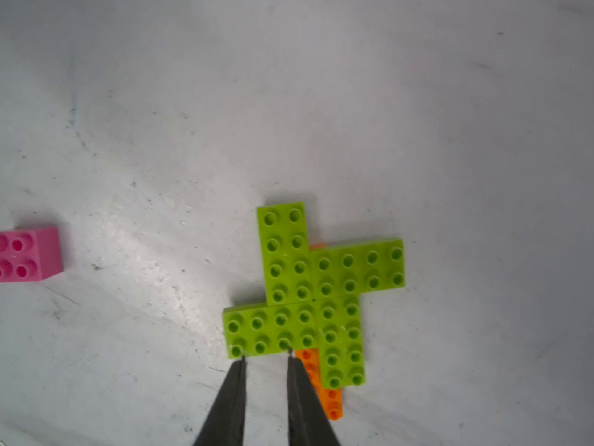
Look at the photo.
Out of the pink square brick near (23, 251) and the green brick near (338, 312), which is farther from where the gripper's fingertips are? The pink square brick
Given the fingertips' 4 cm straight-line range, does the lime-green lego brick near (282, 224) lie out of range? Yes
